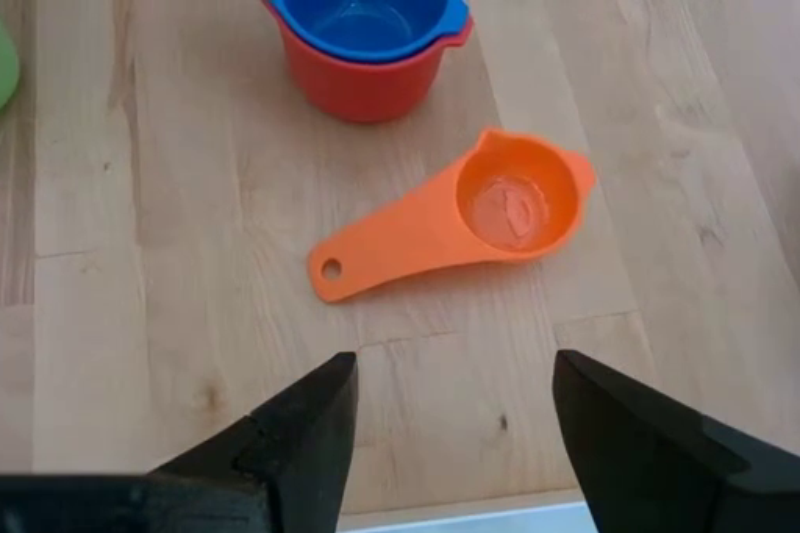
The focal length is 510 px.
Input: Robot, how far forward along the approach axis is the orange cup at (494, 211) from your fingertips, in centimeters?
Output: 15.2 centimeters
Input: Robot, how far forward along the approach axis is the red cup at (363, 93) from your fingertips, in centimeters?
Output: 15.3 centimeters
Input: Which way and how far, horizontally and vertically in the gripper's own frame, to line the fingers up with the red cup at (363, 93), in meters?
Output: 0.031 meters left, 0.056 meters up
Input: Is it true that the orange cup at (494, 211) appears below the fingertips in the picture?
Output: No
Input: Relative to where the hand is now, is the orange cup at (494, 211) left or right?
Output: Right
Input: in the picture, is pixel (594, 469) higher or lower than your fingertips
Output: Lower
